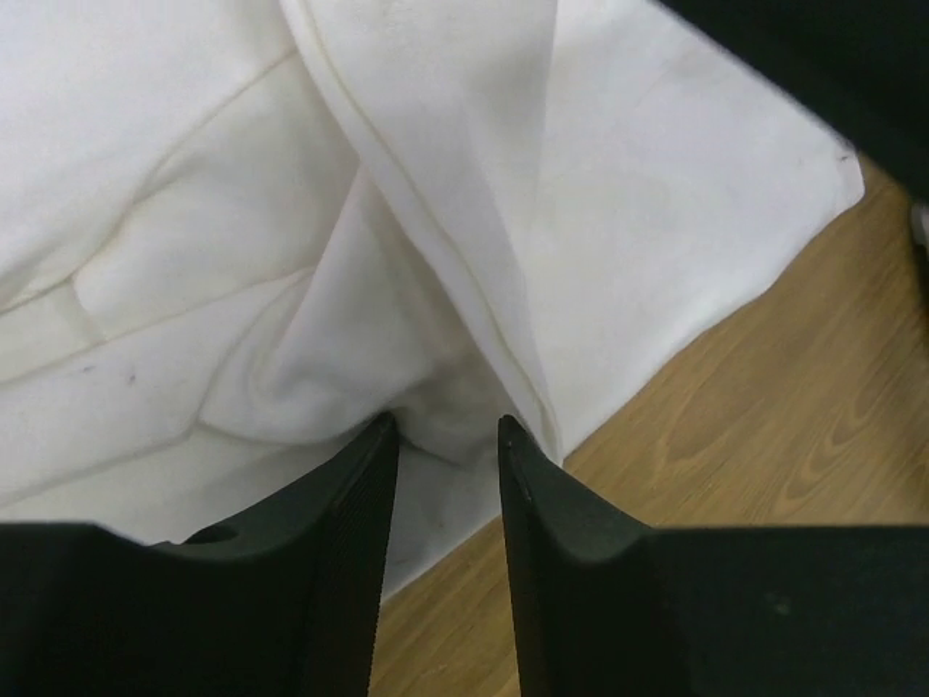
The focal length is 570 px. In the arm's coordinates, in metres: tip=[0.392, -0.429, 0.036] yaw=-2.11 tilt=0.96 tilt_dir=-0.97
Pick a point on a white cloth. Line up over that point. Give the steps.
White cloth: at (295, 218)
Going straight down, the gripper lands at: (440, 426)
Gap right in the picture ≈ -0.037 m
Gap up in the picture ≈ 0.051 m
Picture right, in the arm's axes = (cos(yaw), sin(yaw)) = (cos(-2.11), sin(-2.11)) = (-0.513, -0.858)
Picture up, in the arm's axes = (-sin(yaw), cos(yaw)) = (0.858, -0.513)
Move = gap right × picture right + gap up × picture up = -0.037 × (-0.513, -0.858) + 0.051 × (0.858, -0.513) = (0.063, 0.006) m
Target = tip + move = (0.392, -0.429) + (0.063, 0.006) = (0.455, -0.423) m
Length of the move = √(0.063² + 0.006²) = 0.063 m
Lined up before moving (within 0.02 m)? 0.063 ≥ 0.02, so no
